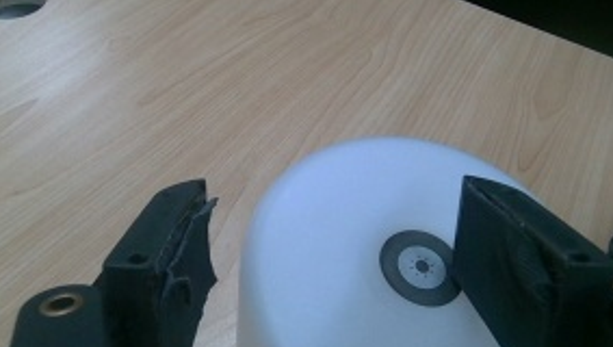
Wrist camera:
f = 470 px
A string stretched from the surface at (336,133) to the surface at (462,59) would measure 5.5 inches.
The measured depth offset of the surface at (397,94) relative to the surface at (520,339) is 10.4 inches.
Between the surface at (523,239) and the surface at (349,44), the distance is 12.3 inches.
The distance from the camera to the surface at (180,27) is 14.0 inches.
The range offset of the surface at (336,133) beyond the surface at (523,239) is 9.0 inches.
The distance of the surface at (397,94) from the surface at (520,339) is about 10.9 inches.
